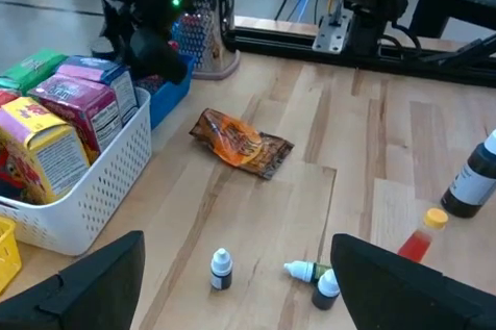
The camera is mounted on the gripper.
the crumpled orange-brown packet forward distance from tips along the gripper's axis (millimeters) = 327
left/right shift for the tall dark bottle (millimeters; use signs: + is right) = 248
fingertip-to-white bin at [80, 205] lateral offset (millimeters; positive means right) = -124
